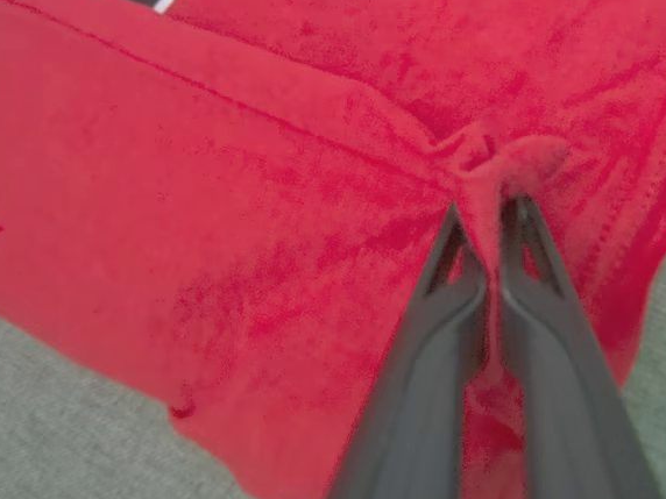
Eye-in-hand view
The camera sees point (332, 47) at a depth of 14.1 centimetres.
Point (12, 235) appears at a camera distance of 16.2 centimetres.
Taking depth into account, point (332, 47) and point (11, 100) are 8.6 centimetres apart.
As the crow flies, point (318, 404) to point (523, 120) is 7.6 centimetres.
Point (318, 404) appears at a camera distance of 12.8 centimetres.
